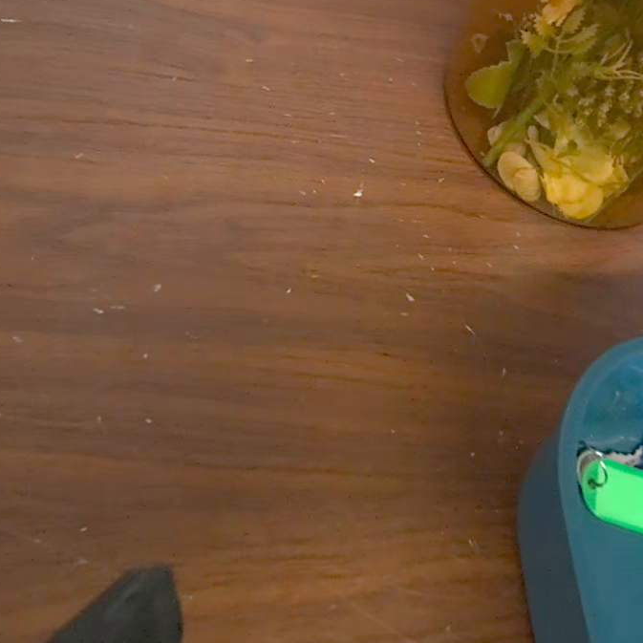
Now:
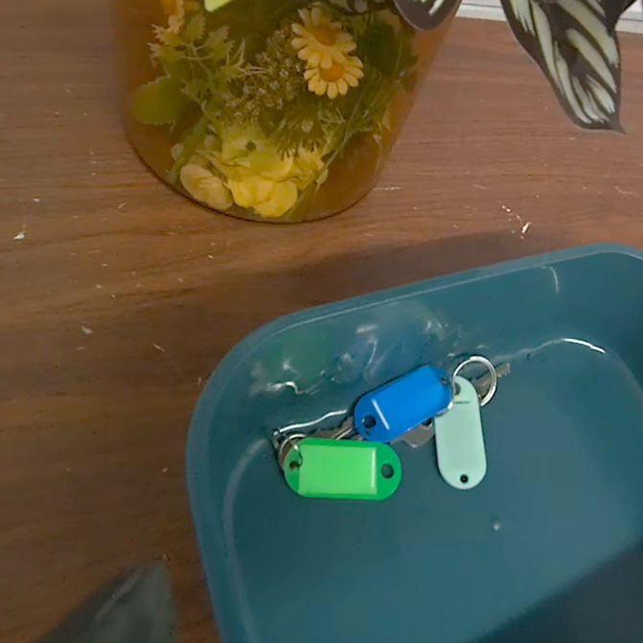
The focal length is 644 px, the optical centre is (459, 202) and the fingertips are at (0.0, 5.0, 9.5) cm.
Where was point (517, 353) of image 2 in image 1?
out of view
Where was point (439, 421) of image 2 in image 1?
out of view
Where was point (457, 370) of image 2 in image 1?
out of view
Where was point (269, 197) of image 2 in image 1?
[580, 198]
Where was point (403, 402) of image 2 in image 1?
out of view
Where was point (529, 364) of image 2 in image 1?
out of view
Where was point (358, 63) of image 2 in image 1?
out of view
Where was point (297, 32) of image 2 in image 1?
out of view
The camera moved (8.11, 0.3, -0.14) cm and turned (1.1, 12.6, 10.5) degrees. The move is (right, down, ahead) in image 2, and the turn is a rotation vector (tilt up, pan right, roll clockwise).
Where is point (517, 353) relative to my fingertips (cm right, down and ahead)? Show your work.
In image 1: out of view, so can't triangulate
Estimated depth ≈ 33.4 cm
Right of the camera ≈ 3.0 cm
Down from the camera ≈ 7.3 cm
From the fingertips = (right, down, depth) - fingertips = (3.0, 7.3, 33.4) - (0.0, 5.0, 9.5) = (3.0, 2.3, 23.9) cm
Between the fingers? no
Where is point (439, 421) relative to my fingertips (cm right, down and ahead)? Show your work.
In image 1: out of view, so can't triangulate
Estimated depth ≈ 29.2 cm
Right of the camera ≈ -0.9 cm
Down from the camera ≈ 9.2 cm
From the fingertips = (right, down, depth) - fingertips = (-0.9, 9.2, 29.2) - (0.0, 5.0, 9.5) = (-0.9, 4.2, 19.7) cm
Between the fingers? no
